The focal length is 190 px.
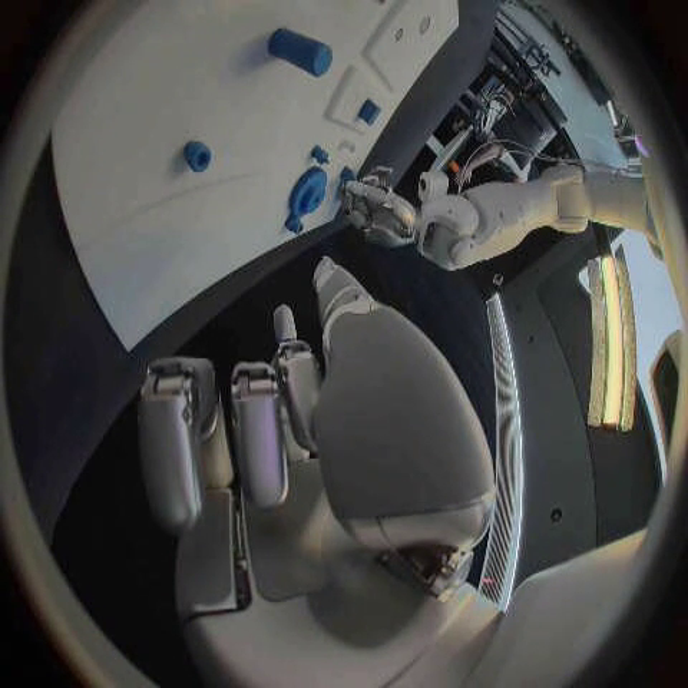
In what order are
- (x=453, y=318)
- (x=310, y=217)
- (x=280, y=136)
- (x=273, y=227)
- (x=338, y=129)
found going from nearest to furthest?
(x=280, y=136) → (x=338, y=129) → (x=273, y=227) → (x=310, y=217) → (x=453, y=318)

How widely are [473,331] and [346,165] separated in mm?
1829

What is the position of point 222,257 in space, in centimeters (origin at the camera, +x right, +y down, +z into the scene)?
(-12.5, -7.5, 17.9)

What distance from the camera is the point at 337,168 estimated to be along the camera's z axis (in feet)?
0.798

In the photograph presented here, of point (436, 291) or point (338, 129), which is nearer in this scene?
point (338, 129)

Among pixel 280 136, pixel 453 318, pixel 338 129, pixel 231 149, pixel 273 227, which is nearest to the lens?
pixel 231 149

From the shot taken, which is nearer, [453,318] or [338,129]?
[338,129]

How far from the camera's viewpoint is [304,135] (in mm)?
147

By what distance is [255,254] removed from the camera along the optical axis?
0.236m

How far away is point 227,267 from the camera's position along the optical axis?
0.649 ft

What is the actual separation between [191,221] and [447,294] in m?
1.844

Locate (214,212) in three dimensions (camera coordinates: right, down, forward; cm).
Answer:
(-10.3, -8.8, 12.7)

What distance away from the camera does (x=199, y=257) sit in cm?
14.7

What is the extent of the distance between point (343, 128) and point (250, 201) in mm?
137

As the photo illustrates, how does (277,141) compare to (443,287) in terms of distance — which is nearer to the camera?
(277,141)

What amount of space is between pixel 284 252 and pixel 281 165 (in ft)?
0.588

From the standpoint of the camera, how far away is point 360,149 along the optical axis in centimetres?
24.7

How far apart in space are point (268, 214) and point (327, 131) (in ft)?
0.338

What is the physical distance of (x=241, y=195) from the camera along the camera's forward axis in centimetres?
14.2

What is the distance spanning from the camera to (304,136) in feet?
0.486

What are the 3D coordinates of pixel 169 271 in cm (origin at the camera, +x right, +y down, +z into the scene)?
(-14.3, -4.9, 12.2)

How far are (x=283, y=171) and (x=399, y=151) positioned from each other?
377mm

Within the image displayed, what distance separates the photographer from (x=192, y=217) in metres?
0.109
